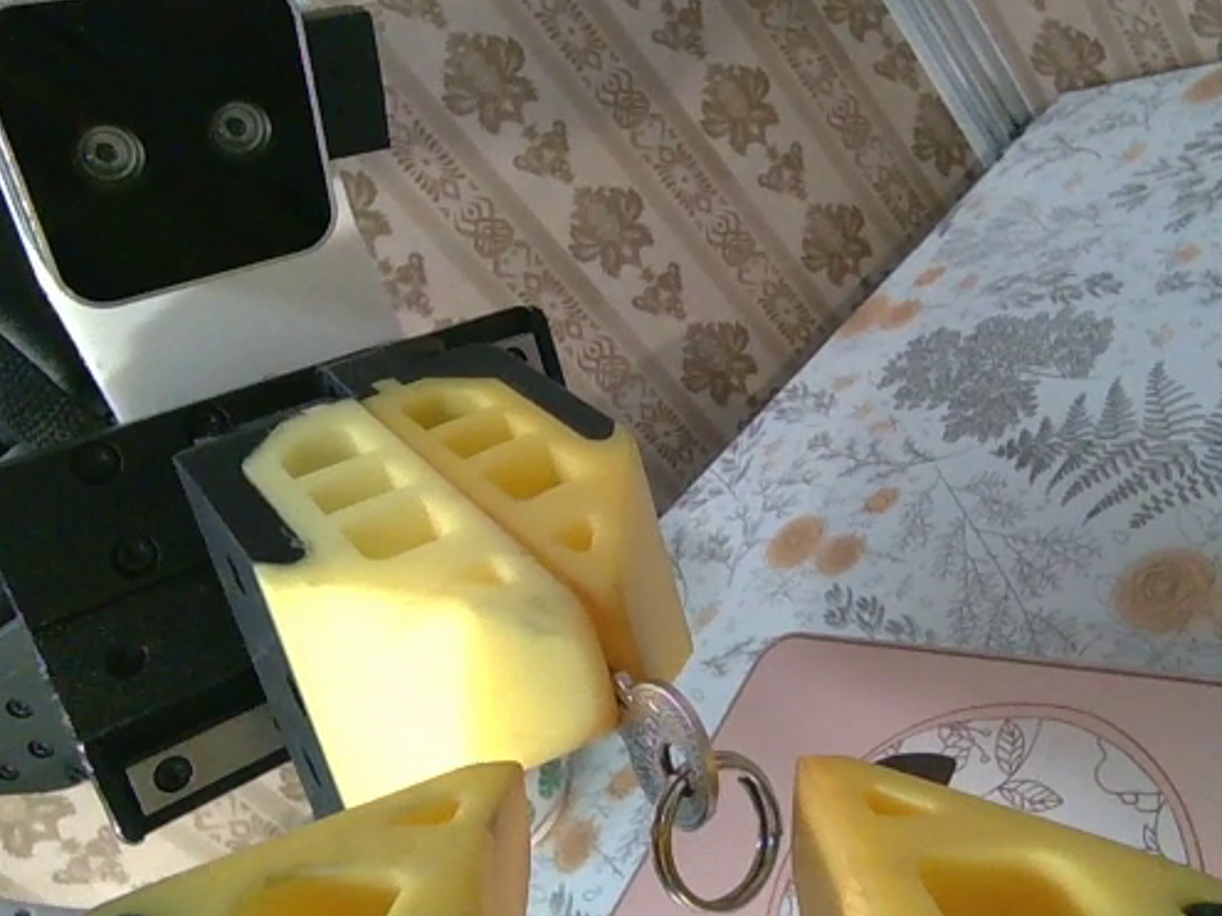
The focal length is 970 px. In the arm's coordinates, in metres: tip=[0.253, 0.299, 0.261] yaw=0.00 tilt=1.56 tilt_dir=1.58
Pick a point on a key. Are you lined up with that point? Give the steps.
Key: at (652, 729)
Going straight down, the gripper lands at: (665, 809)
Gap right in the image ≈ 0.002 m
Gap up in the image ≈ 0.007 m
Image right, in the arm's axes = (cos(yaw), sin(yaw)) = (cos(0.00), sin(0.00)) = (1.000, 0.000)
Image up, in the arm's axes = (-sin(yaw), cos(yaw)) = (0.000, 1.000)
Move = gap right · image right + gap up · image up = 0.002 · (1.000, 0.000) + 0.007 · (0.000, 1.000) = (0.002, 0.007) m
Goal = tip + move = (0.253, 0.299) + (0.002, 0.007) = (0.255, 0.306) m
Length of the move = √(0.002² + 0.007²) = 0.007 m
Lined up (within 0.02 m)? 0.007 < 0.02, so yes
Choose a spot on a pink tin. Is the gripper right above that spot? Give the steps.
Pink tin: at (1038, 727)
Going straight down, the gripper lands at: (665, 809)
Gap right in the image ≈ 0.014 m
Gap up in the image ≈ 0.132 m
Image right, in the arm's axes = (cos(yaw), sin(yaw)) = (cos(0.00), sin(0.00)) = (1.000, 0.000)
Image up, in the arm's axes = (-sin(yaw), cos(yaw)) = (0.000, 1.000)
Move = gap right · image right + gap up · image up = 0.014 · (1.000, 0.000) + 0.132 · (0.000, 1.000) = (0.014, 0.132) m
Goal = tip + move = (0.253, 0.299) + (0.014, 0.132) = (0.267, 0.431) m
Length of the move = √(0.014² + 0.132²) = 0.133 m
Lined up (within 0.02 m)? 0.133 ≥ 0.02, so no
